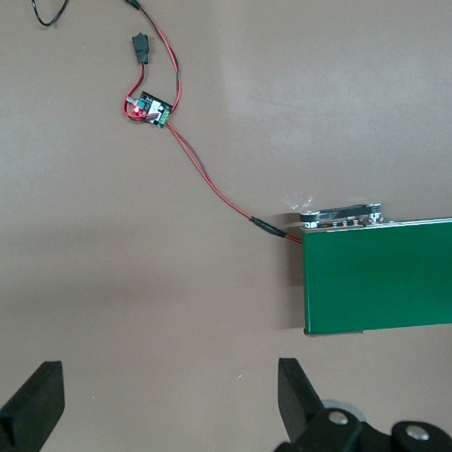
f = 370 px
(1) How far from the tips of my gripper is the small circuit board located at (151,107)? Roughly is fine.
Solution: Around 435 mm, I'd say.
